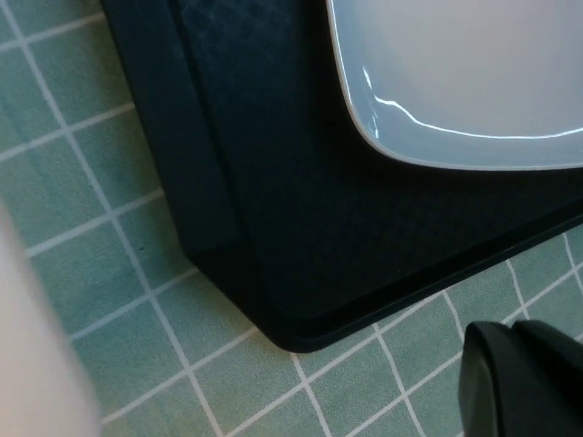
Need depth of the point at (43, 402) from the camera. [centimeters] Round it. Its depth is about 10 centimeters.
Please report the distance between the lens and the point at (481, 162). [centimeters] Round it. The camera is 30 centimeters from the point at (481, 162).
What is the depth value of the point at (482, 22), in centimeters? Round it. Depth: 31 centimeters.
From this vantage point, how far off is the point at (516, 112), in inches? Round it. That's 12 inches.
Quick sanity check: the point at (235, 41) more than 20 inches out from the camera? no
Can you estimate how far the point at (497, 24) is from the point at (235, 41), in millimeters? Close to 158 millimeters.
